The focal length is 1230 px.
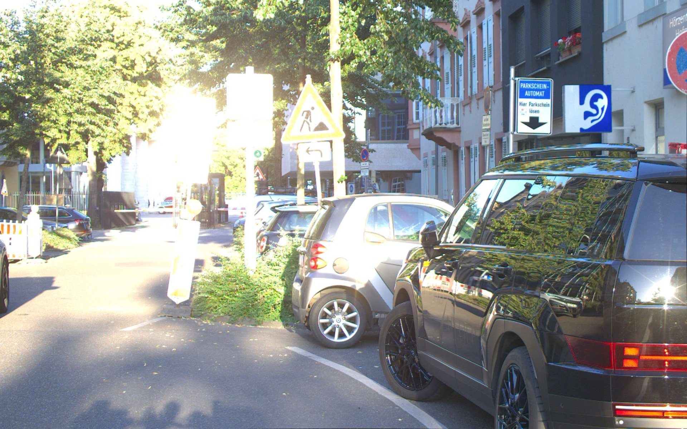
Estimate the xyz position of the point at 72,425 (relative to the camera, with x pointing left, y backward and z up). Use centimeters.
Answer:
(176, -800, -140)

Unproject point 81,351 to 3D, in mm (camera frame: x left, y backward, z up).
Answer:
(2542, -11992, -1375)

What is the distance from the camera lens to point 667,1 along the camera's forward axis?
20138mm

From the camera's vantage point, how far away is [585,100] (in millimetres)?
20595

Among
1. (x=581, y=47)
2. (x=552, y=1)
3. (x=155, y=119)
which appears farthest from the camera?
(x=155, y=119)

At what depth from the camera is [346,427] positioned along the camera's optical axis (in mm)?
8077

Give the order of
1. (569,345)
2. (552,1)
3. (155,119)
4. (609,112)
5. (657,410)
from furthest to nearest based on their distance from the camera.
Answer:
(155,119) → (552,1) → (609,112) → (569,345) → (657,410)

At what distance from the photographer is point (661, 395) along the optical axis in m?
5.09

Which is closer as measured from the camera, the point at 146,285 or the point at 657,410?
the point at 657,410

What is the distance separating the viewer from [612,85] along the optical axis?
2252cm

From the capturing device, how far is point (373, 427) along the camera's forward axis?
804 centimetres

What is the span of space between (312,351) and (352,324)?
490mm

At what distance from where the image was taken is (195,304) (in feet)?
59.6

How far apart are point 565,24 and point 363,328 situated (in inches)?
585

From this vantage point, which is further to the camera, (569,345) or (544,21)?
(544,21)

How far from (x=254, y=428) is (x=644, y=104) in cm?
1434

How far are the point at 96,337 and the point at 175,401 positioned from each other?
458cm

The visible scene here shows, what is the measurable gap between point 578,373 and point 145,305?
12.9 meters

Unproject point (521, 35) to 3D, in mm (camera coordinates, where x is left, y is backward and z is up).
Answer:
(-4422, -30157, 4280)

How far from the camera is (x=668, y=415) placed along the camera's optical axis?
518 centimetres

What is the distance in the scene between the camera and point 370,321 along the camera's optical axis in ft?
39.9

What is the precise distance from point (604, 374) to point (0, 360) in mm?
7296

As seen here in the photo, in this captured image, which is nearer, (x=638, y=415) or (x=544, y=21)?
(x=638, y=415)
